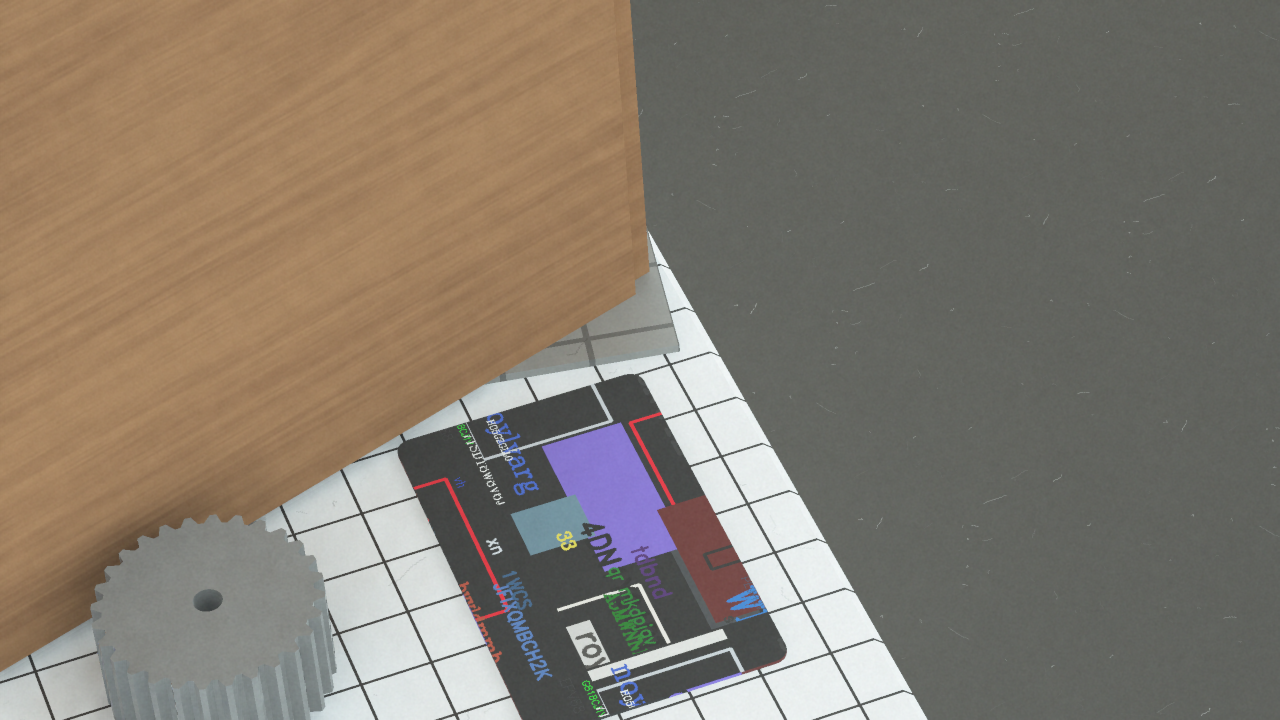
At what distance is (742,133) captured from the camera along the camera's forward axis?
236.7cm

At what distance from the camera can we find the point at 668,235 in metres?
2.313

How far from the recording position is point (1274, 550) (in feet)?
6.992

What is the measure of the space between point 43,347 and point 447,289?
100mm

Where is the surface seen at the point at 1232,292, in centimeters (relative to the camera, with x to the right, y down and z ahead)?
(30.5, -3.5, 226.0)

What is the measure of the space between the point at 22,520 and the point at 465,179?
111mm

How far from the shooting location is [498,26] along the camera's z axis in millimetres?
853

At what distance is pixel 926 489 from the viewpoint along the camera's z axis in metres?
2.173

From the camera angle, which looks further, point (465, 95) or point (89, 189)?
point (465, 95)

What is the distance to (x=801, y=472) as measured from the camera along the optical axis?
218.5 centimetres

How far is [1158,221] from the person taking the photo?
2301 mm

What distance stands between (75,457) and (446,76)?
10.3 centimetres

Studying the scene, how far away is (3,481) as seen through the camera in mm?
833

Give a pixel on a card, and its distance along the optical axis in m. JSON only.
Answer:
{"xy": [589, 553], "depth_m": 0.878}

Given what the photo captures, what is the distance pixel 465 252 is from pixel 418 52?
57 mm

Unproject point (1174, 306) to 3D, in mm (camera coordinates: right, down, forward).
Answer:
(275, -28, 2255)

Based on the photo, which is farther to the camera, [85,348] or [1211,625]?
[1211,625]

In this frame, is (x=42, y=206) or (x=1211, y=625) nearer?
(x=42, y=206)
